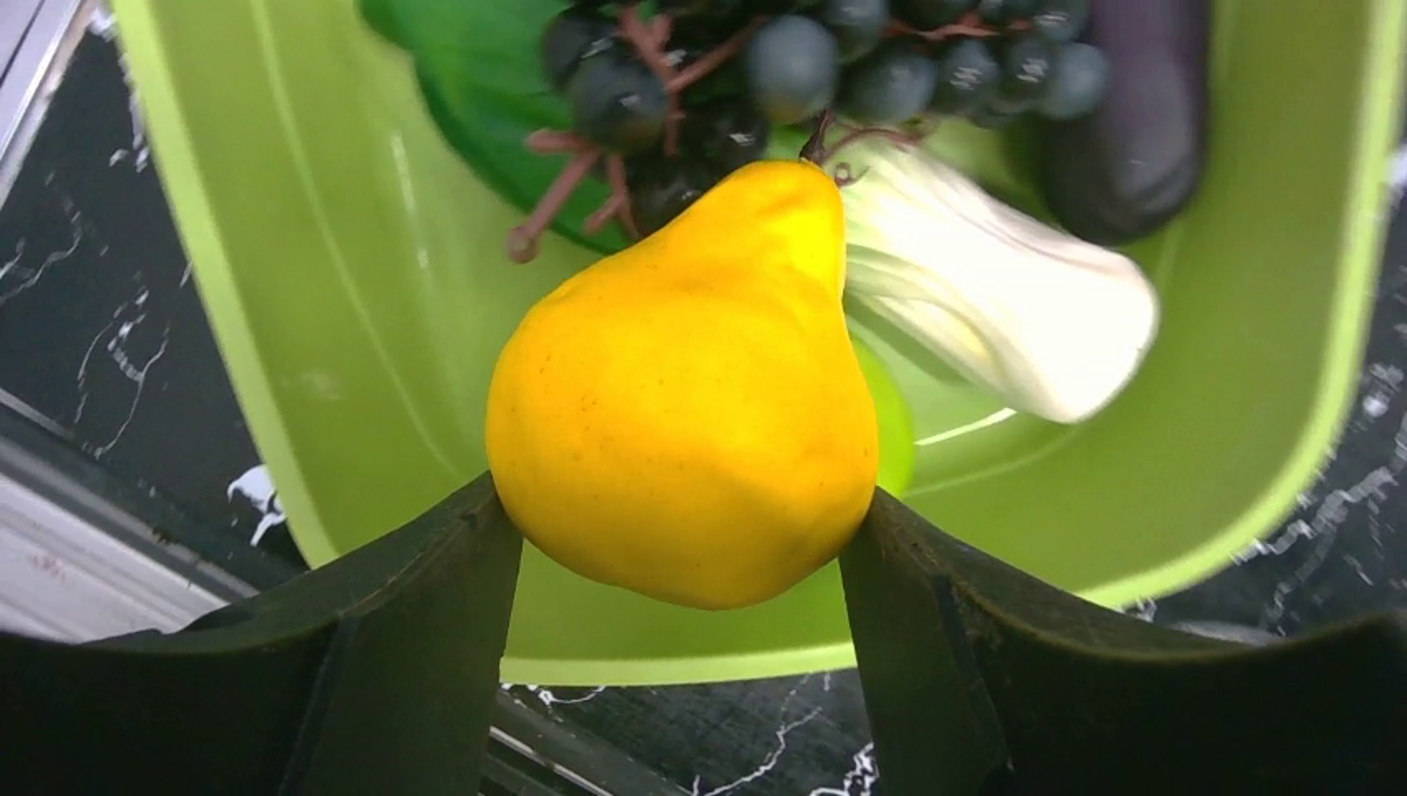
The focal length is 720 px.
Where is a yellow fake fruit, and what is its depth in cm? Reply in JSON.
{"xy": [681, 435], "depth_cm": 10.7}
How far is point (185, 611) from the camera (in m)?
0.274
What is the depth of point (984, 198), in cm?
20.1
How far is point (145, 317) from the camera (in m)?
0.247
